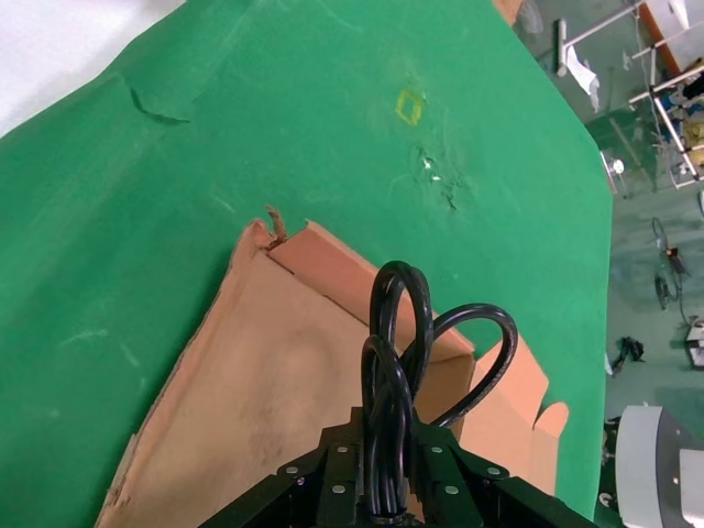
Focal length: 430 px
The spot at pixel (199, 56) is 30 mm above the table.
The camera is 270 mm above the table.
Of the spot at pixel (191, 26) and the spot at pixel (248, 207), the spot at pixel (248, 207) is lower.
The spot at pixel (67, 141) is 19 mm above the table.
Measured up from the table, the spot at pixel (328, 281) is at 19 mm.
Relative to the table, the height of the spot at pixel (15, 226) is 15 mm.
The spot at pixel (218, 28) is 30 mm above the table.
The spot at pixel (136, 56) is 21 mm above the table.
